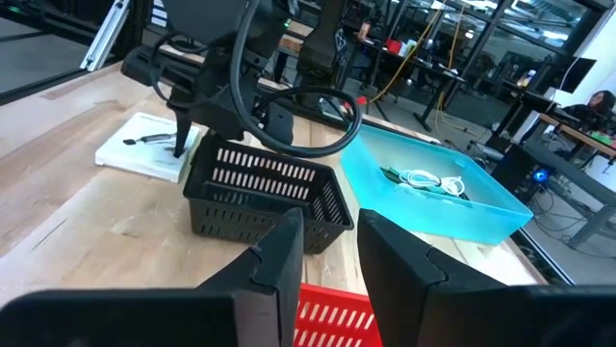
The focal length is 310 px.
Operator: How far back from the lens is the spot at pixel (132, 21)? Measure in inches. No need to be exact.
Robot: 22 inches
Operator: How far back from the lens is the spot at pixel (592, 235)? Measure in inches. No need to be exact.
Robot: 113 inches
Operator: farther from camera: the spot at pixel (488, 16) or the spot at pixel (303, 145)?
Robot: the spot at pixel (488, 16)
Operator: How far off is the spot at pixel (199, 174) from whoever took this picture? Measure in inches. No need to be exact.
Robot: 13 inches
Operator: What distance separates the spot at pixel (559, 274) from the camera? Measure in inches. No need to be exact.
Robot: 17 inches
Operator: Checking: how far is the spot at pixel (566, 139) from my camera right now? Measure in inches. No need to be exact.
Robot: 130 inches
